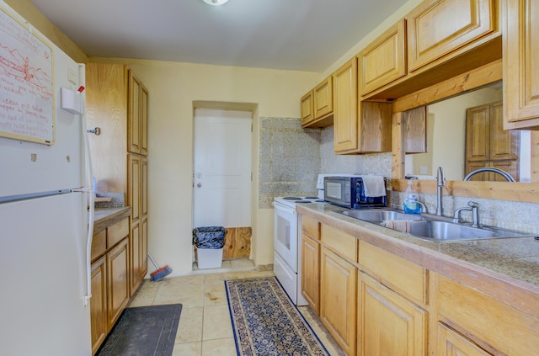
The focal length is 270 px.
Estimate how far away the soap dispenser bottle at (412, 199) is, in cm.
181.5
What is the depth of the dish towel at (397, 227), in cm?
162.2
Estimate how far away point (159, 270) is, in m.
2.926
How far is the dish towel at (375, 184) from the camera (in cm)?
206.2
